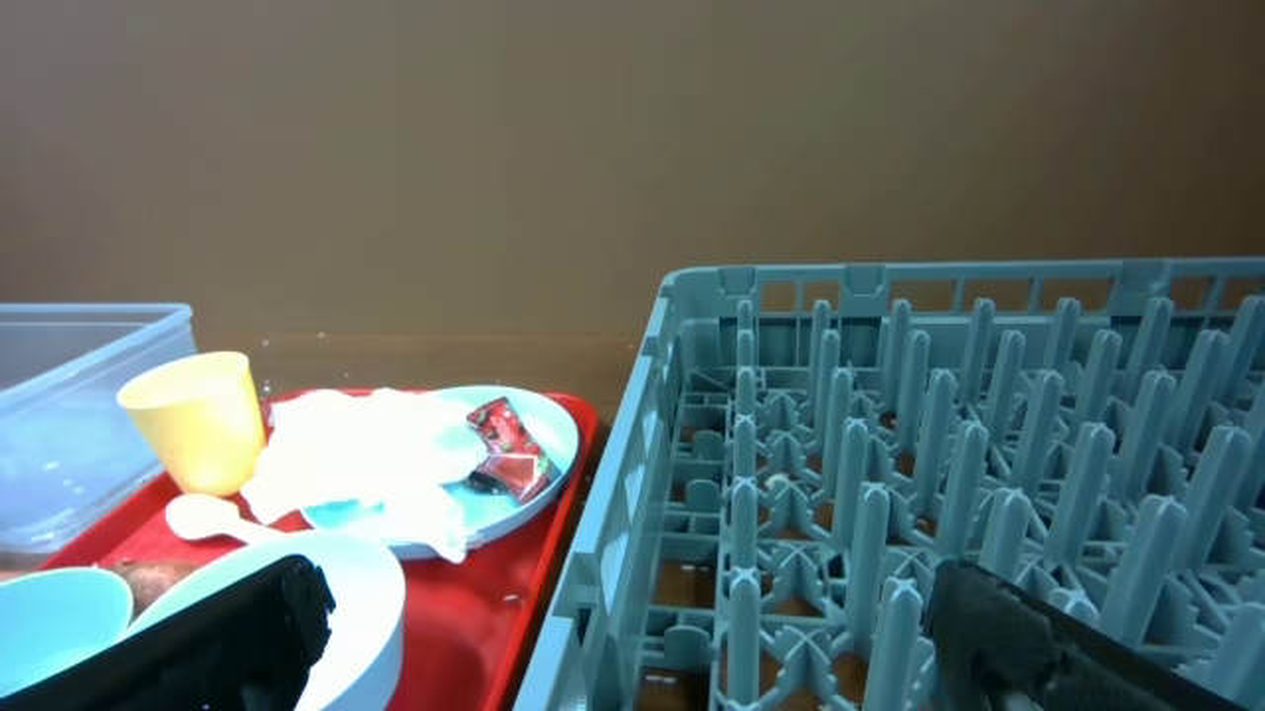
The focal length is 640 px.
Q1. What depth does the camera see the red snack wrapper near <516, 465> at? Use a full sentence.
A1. From where the picture was taken, the red snack wrapper near <516, 465> is about 16.8 in away.

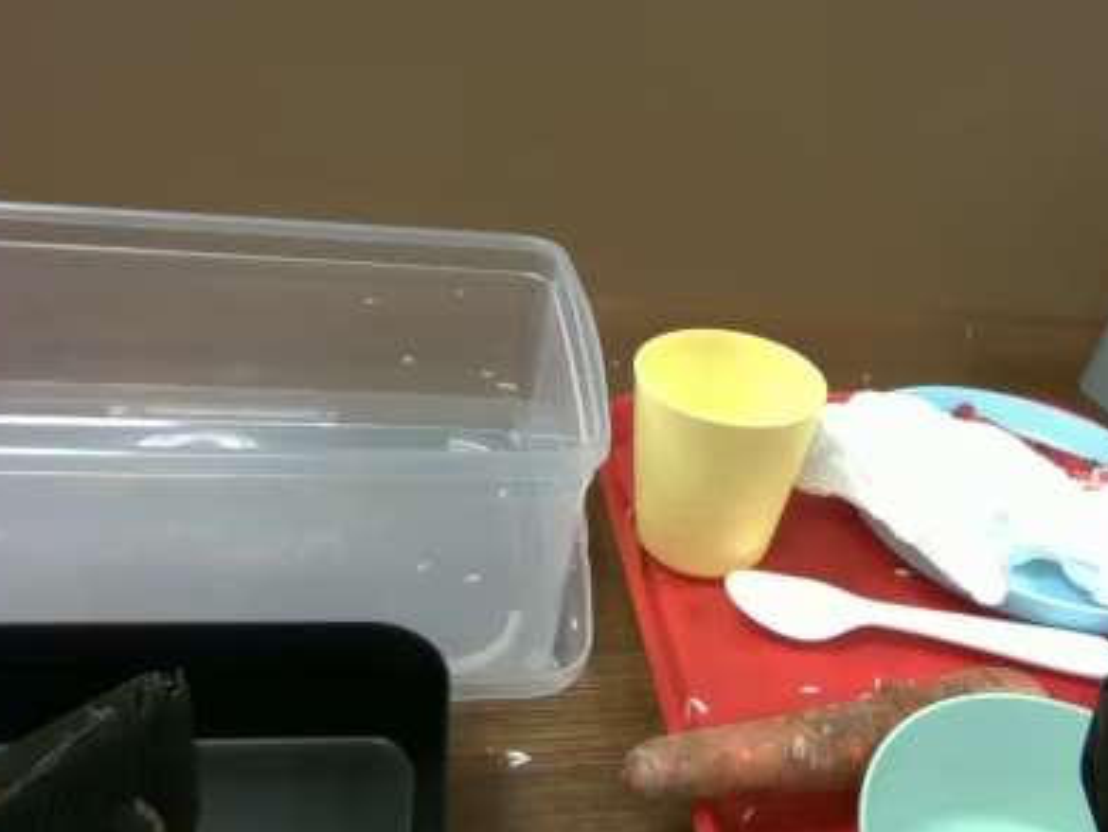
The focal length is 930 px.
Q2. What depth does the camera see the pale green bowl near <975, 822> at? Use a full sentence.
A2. From where the picture was taken, the pale green bowl near <975, 822> is about 11.0 in away.

